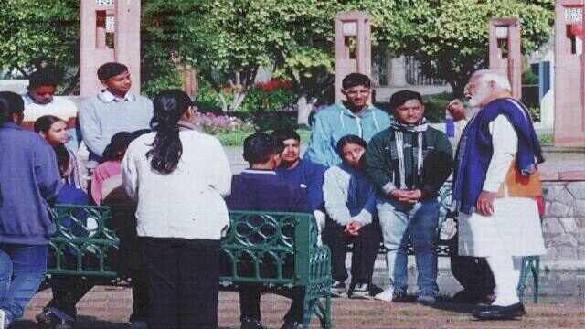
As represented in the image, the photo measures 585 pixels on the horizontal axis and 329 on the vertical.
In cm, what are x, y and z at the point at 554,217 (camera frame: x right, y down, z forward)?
(251, 51, 1638)

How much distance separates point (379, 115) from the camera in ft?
39.8

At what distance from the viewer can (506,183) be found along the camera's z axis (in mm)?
10312

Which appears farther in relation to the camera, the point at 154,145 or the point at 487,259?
the point at 487,259

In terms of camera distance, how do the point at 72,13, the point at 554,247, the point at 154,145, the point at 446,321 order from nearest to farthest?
the point at 154,145 < the point at 446,321 < the point at 554,247 < the point at 72,13

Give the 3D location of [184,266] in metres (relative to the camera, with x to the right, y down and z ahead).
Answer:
(-0.53, 0.50, 8.35)

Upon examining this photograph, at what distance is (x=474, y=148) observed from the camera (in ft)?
34.0

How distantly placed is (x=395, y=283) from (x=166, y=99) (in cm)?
337

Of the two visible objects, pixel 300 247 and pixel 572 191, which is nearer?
pixel 300 247

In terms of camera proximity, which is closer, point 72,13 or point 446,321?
point 446,321

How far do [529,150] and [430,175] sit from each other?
124 centimetres

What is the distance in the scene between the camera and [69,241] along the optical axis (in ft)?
32.1

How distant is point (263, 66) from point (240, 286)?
38.3 metres

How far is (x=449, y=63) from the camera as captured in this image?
50.8 meters

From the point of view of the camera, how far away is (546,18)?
48500 mm

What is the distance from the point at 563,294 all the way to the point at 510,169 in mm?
3541

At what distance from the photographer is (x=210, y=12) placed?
45031 mm

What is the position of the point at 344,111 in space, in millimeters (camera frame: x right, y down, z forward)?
(365, -378, 12078)

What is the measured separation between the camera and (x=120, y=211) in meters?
9.60

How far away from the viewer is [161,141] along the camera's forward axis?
8.44 m

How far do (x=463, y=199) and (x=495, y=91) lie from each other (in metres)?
0.69

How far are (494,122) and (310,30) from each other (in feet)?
123

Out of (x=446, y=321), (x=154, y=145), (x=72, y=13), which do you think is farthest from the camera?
(x=72, y=13)
